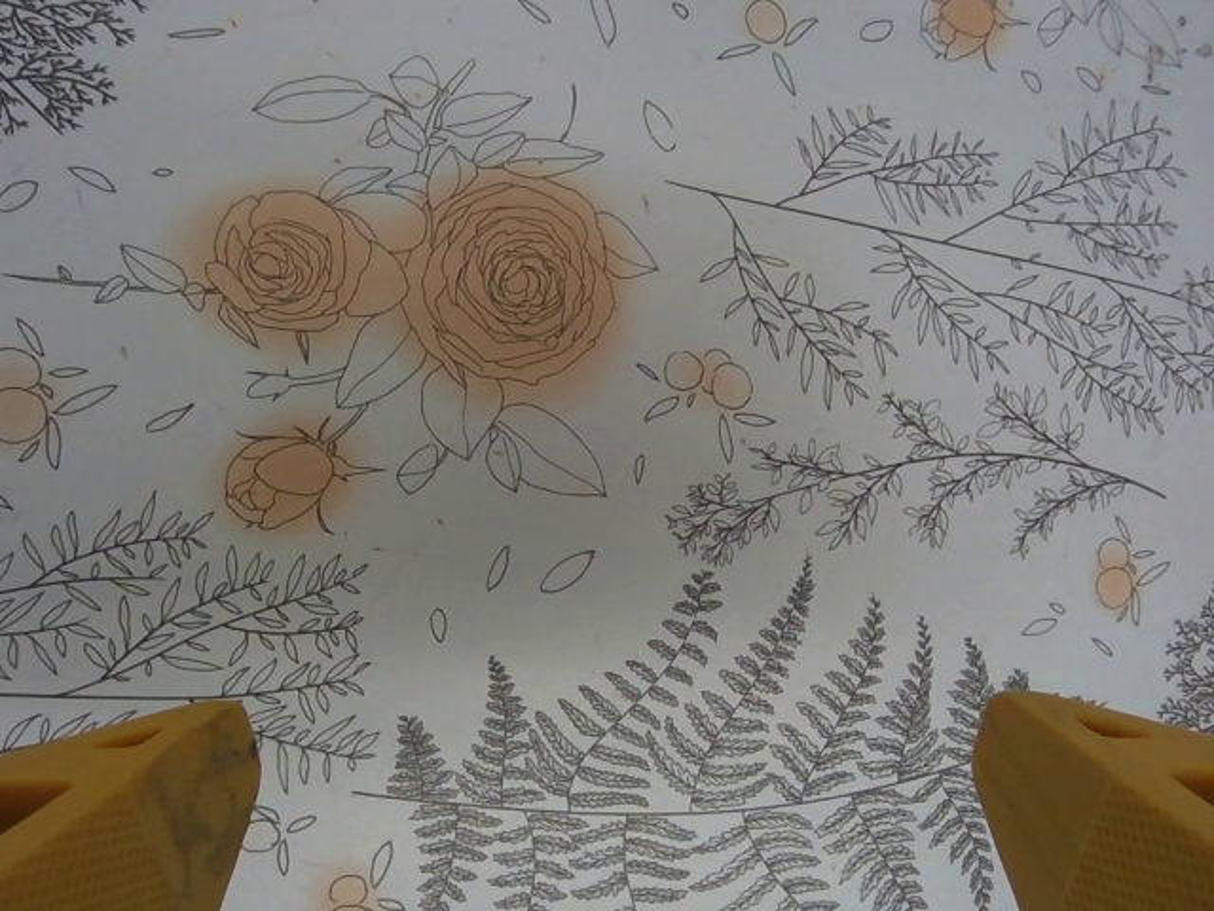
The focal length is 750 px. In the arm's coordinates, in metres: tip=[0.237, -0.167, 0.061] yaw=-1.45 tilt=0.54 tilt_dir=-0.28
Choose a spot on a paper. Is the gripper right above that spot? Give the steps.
Paper: pixel (613, 409)
Where the gripper would land: (551, 648)
Gap right in the image: about 0.013 m
Gap up in the image: about 0.047 m
Image right, in the arm's axes = (cos(yaw), sin(yaw)) = (cos(-1.45), sin(-1.45)) = (0.121, -0.993)
Image up, in the arm's axes = (-sin(yaw), cos(yaw)) = (0.993, 0.121)
Move = gap right * image right + gap up * image up = 0.013 * (0.121, -0.993) + 0.047 * (0.993, 0.121) = (0.048, -0.007) m
Target = tip + move = (0.237, -0.167) + (0.048, -0.007) = (0.285, -0.174) m
Length of the move = sqrt(0.048^2 + (-0.007)^2) = 0.049 m
Lined up (within 0.02 m)? 0.049 >= 0.02, so no
